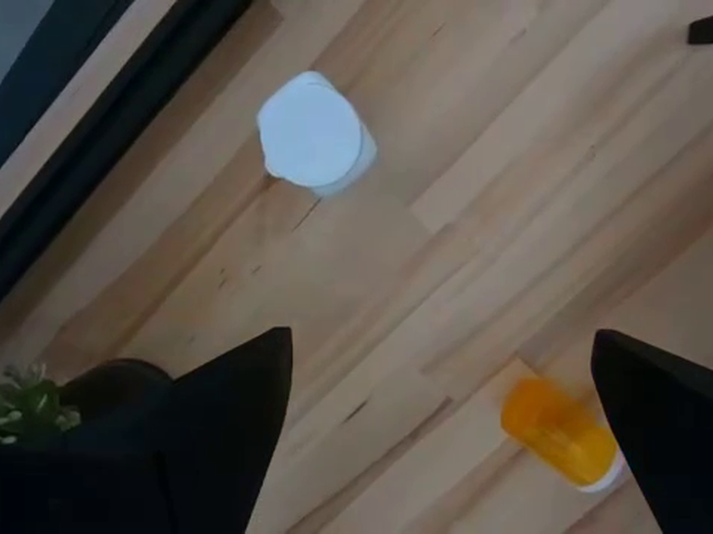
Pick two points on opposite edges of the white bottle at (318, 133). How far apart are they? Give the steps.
True span ≈ 4.1 cm
Endpoints: (275, 177), (349, 103)
Apparent span = √((349 - 275)² + (177 - 103)²) = 105 px
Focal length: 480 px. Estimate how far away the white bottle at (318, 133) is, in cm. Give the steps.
Distance from the camera = focal length × true span / apparent span = 480 × 4.1 / 105 = 18.7 cm
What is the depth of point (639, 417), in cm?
9.0
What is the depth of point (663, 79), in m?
0.268
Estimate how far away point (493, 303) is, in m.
0.300
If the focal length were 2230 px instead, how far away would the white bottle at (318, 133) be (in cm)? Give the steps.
Distance from the camera = focal length × true span / apparent span = 2230 × 4.1 / 105 = 87.1 cm
